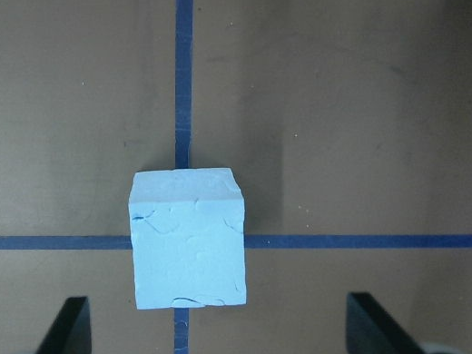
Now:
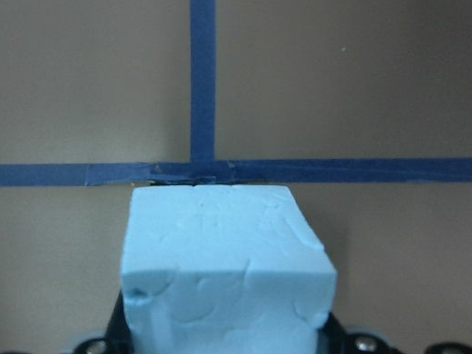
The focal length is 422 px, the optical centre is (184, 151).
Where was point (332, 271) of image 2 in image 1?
moved
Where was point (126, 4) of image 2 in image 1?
out of view
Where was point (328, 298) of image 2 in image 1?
moved
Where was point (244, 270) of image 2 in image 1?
moved
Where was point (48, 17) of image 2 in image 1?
out of view
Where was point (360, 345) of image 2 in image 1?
on the gripper
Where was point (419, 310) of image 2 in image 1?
out of view
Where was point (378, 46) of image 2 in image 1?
out of view
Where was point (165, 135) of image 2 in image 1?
out of view
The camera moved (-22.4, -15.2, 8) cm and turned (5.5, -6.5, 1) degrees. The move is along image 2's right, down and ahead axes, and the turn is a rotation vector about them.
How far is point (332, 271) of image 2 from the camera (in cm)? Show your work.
In image 1: it moved, so can't triangulate
Estimated depth: about 11.3 cm
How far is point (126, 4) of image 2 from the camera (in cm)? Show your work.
In image 1: out of view, so can't triangulate
Estimated depth: about 17.0 cm
